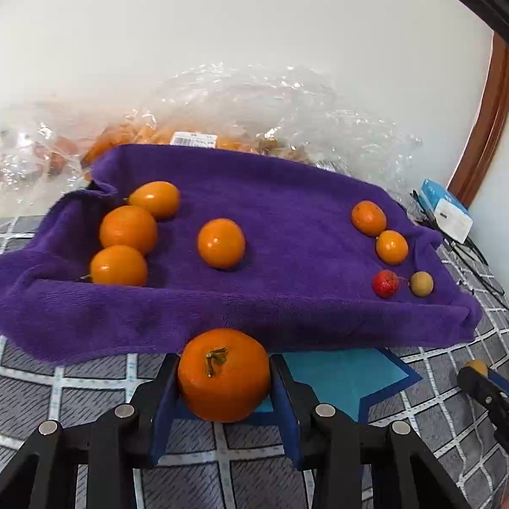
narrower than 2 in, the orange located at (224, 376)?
Yes.
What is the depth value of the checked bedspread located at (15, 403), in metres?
I'd estimate 0.097 m.
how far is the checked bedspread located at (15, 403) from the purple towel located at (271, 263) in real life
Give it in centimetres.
approx 19.0 cm
